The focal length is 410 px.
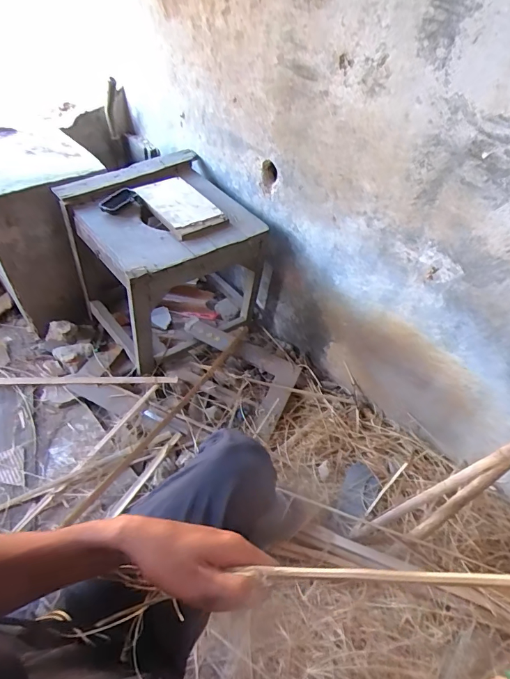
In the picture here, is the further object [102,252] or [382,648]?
[102,252]

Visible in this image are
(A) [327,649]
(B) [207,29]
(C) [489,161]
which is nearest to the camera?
(C) [489,161]

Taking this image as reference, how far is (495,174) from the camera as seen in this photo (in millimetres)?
708

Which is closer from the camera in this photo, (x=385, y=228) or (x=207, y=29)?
(x=385, y=228)

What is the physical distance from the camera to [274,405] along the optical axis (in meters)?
1.189

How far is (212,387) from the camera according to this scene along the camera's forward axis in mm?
1221

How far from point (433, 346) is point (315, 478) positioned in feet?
1.501

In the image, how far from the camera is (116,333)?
132.8cm

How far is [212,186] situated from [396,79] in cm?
60.6

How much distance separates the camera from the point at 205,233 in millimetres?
1080

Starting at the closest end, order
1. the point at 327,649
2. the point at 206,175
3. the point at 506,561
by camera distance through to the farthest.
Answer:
the point at 327,649 < the point at 506,561 < the point at 206,175

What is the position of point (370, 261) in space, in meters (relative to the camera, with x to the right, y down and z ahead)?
(0.284, -0.193, 1.000)

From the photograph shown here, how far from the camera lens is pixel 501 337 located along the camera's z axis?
841 millimetres

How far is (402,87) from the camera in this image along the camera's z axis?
0.760 meters

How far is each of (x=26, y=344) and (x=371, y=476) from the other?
111.1cm

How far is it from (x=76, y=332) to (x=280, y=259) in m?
0.706

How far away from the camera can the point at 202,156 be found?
4.332ft

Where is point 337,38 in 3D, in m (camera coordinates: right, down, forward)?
(0.166, -0.605, 0.815)

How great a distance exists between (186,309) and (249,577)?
1204 mm

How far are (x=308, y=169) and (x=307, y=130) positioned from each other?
8.6 cm

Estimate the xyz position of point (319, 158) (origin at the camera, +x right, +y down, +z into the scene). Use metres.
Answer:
(0.153, -0.432, 0.966)

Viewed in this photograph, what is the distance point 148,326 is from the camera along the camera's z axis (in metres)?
1.145

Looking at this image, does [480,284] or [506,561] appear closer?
[480,284]
